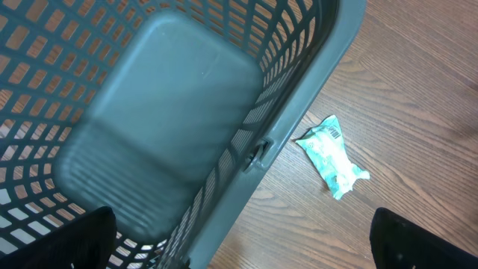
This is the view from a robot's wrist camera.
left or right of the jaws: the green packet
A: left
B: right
B
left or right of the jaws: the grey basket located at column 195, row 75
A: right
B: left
B
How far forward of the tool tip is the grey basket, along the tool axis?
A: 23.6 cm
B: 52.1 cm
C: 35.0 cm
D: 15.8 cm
C
